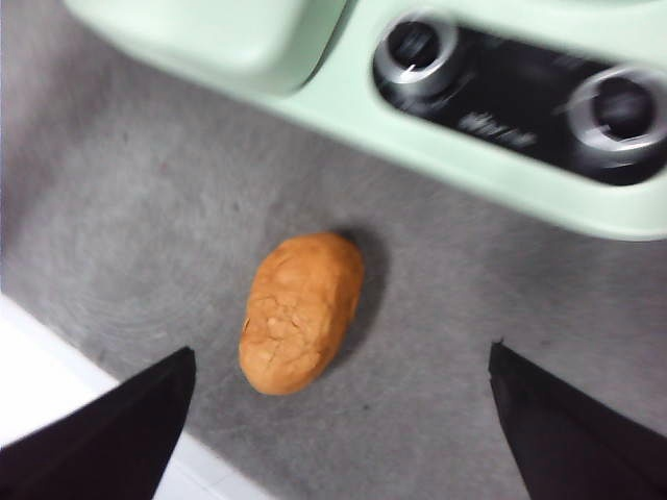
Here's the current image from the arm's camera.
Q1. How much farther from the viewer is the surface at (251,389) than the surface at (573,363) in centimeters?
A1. 6

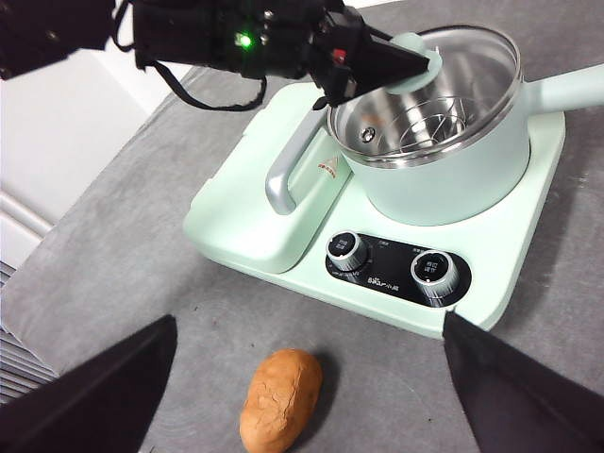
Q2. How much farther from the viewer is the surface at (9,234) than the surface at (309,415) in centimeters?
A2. 105

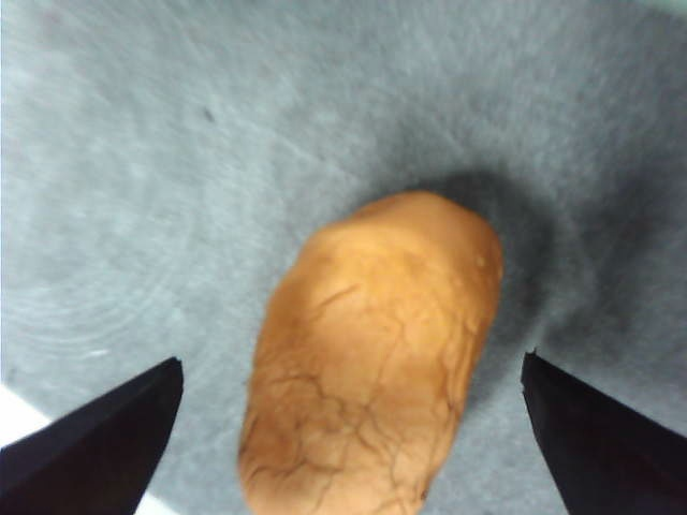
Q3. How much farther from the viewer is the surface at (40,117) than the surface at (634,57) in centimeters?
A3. 6

